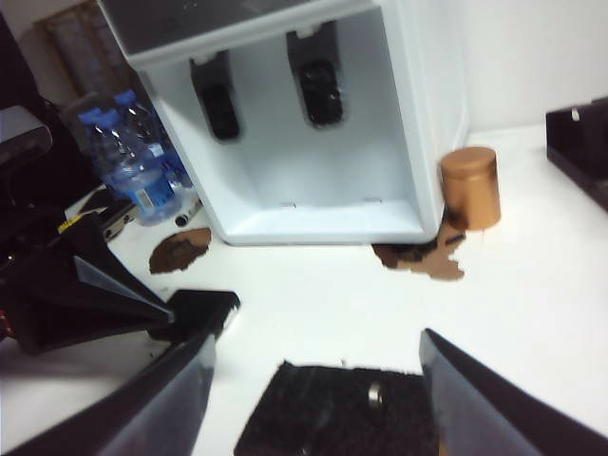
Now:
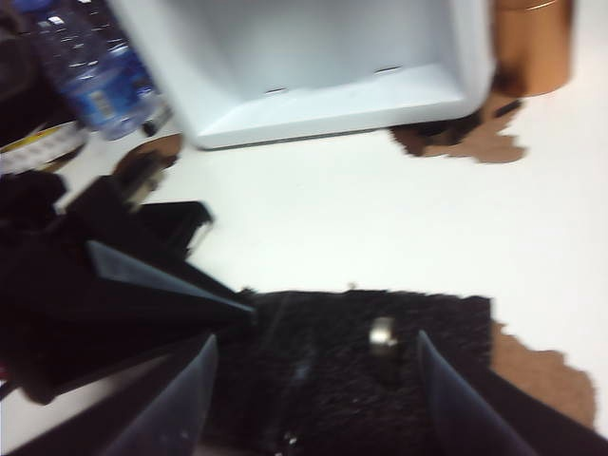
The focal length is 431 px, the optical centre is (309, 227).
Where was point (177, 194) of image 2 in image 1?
[208, 279]
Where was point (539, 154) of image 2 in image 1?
[472, 277]
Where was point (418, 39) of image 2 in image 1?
[393, 183]
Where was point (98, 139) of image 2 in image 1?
[135, 224]
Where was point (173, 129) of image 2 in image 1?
[201, 224]
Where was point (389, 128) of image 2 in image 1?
[372, 244]
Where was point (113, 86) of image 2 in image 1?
[155, 185]
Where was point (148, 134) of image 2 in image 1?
[180, 225]
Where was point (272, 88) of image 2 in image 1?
[284, 203]
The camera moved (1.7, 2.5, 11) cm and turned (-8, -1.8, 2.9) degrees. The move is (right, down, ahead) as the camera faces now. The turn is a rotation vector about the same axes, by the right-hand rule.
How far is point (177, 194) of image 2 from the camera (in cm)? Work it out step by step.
Same point in image 1: (208, 279)
Lens distortion: small
Corrected for the turn = (208, 279) rotated by (8, 1.8, -2.9) degrees = (224, 223)
Parallax in x = 224 − 177 = 47 px
Pixels from centre = 224 − 309 = -85 px
Depth = (focal length × move right − pixels from centre × move ahead) / parallax = (431 × 1.7 − (-85) × 11) / 47 = (732.7 − (-935)) / 47 = 1667.7 / 47 = 35.5 cm
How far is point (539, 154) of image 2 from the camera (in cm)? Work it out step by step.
Same point in image 1: (472, 277)
Lens distortion: small
Corrected for the turn = (472, 277) rotated by (8, 1.8, -2.9) degrees = (488, 208)
Parallax in y = 208 − 154 = 54 px
Pixels from centre = 208 − 227 = -19 px
Depth = (focal length × move down − pixels from centre × move ahead) / parallax = (431 × 2.5 − (-19) × 11) / 54 = (1077.5 − (-209)) / 54 = 1286.5 / 54 = 23.8 cm
